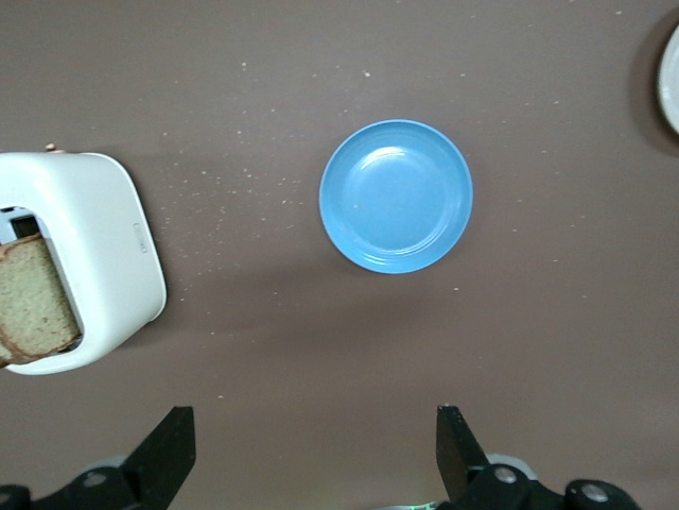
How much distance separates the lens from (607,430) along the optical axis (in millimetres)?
644

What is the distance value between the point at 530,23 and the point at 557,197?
0.734 ft

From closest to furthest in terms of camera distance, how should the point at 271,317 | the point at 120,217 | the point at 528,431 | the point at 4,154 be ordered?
the point at 4,154 → the point at 120,217 → the point at 271,317 → the point at 528,431

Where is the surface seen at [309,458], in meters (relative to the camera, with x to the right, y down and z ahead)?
(-0.053, 0.310, 0.637)

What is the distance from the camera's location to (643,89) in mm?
534

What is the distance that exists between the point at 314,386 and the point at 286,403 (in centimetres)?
5.0

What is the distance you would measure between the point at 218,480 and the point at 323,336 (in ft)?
0.964

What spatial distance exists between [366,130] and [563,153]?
0.271 m

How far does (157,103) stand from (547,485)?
0.813 m

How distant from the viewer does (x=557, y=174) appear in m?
0.554

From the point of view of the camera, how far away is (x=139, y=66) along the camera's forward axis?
19.94 inches

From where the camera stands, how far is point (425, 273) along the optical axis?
0.578 metres

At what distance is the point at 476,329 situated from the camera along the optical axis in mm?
599

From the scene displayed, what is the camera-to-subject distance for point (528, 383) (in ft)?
2.038

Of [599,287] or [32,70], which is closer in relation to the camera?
[32,70]

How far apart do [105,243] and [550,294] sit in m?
0.577

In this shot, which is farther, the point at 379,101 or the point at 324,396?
the point at 324,396

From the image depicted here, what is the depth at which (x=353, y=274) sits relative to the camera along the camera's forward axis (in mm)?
575

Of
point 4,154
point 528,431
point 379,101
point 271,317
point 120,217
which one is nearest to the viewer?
point 4,154

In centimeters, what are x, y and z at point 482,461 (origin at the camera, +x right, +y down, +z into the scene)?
(3.9, 5.7, 11.4)

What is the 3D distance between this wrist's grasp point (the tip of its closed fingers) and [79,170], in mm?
406

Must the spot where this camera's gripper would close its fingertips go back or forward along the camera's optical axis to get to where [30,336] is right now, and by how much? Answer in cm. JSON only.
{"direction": "forward", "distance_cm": 20.2}

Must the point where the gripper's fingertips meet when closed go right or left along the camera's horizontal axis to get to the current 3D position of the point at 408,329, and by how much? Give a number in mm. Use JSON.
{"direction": "right", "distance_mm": 106}

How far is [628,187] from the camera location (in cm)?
56.2

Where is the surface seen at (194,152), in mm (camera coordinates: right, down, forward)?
(-192, -139, 531)

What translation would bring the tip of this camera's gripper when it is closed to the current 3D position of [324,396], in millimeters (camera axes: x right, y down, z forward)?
(-18, 143, 451)

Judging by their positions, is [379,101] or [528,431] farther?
[528,431]
